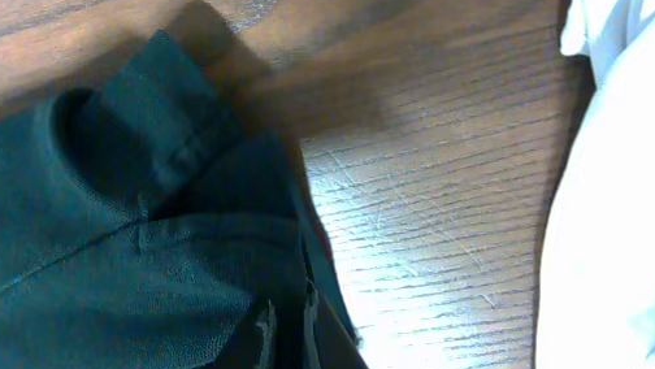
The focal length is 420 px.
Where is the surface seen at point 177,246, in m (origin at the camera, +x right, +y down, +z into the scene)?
(-0.059, 0.024, 0.161)

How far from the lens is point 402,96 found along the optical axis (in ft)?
0.51

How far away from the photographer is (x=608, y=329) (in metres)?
0.15

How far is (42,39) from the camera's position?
16.2 centimetres

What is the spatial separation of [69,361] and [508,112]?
0.21 meters

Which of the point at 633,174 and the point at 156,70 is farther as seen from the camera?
the point at 156,70

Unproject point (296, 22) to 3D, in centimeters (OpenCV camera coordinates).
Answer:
(-1.1, -5.9, 15.2)

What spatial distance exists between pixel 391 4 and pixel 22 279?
0.19 meters

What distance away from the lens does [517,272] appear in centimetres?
17.1

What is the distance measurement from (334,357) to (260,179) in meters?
0.10

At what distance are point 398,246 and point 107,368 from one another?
0.446 feet

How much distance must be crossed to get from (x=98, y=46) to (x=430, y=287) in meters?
0.17

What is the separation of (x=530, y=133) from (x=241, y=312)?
0.413 feet

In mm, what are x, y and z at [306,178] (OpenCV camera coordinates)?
(-9, -2, 168)

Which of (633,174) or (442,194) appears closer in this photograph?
(633,174)

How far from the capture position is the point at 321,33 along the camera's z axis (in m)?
0.15

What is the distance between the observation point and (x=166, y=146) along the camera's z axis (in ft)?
0.51

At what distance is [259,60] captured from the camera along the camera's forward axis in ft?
0.51

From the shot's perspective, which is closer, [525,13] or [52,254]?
[525,13]

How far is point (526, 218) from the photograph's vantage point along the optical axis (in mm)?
165

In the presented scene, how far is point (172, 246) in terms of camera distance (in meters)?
0.16
